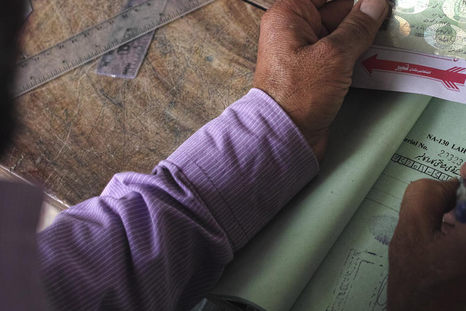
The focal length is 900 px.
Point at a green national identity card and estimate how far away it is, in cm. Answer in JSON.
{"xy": [428, 7], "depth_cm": 57.1}
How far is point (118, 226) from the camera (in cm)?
52.7
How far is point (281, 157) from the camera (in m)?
0.542
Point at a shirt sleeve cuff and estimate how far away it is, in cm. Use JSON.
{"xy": [246, 164], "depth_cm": 54.2}
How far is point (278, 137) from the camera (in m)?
0.545
